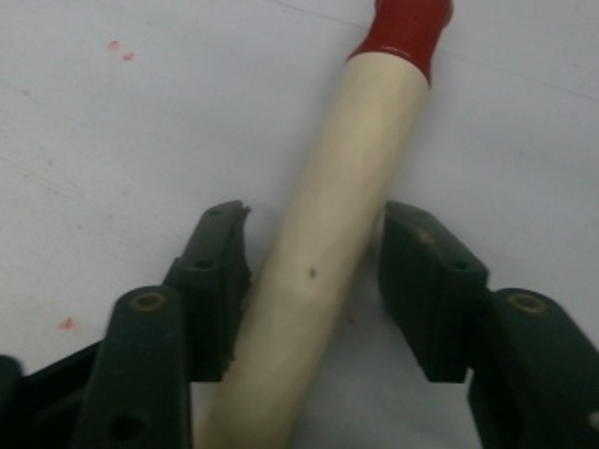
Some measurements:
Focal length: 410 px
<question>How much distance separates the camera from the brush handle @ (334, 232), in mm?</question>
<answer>The brush handle @ (334, 232) sits about 91 millimetres away.</answer>
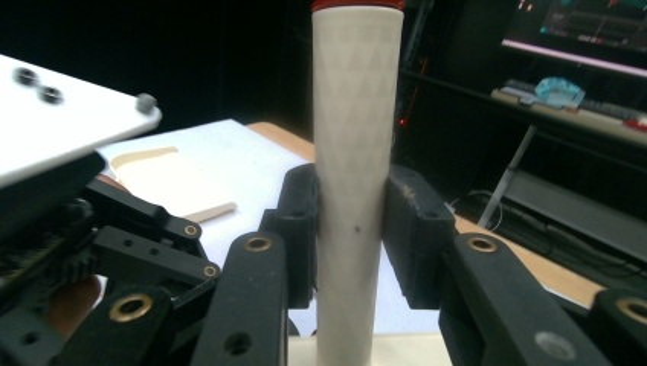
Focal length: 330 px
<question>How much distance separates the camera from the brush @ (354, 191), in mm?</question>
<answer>The brush @ (354, 191) sits about 93 millimetres away.</answer>
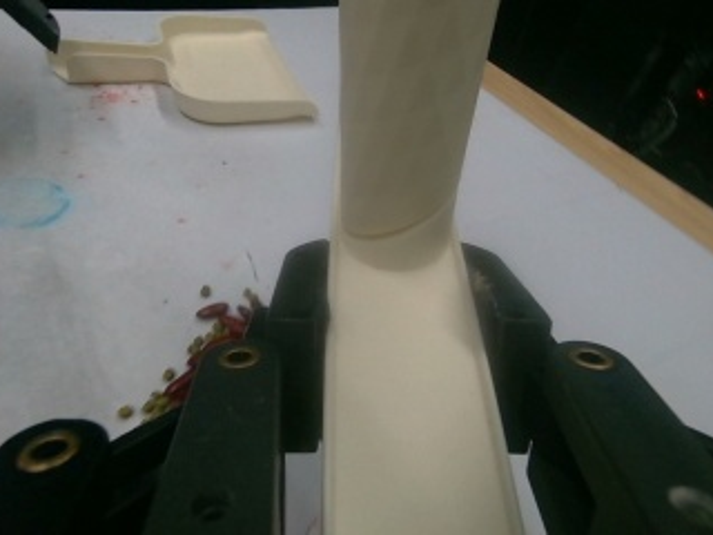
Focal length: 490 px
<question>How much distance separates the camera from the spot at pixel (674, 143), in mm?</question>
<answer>The spot at pixel (674, 143) sits about 1670 millimetres away.</answer>
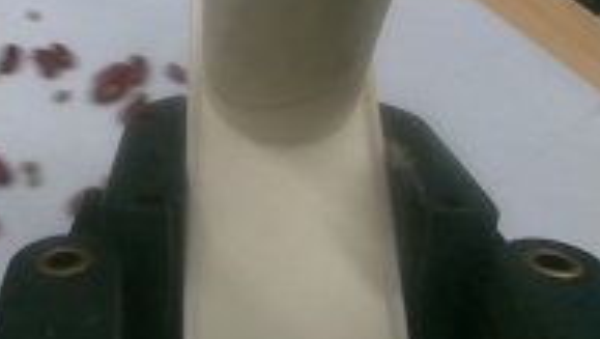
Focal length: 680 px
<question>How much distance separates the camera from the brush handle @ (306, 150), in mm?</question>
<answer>The brush handle @ (306, 150) sits about 94 millimetres away.</answer>
